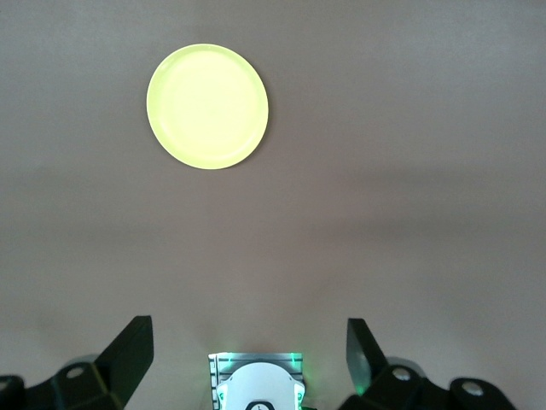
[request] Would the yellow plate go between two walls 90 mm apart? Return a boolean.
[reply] False
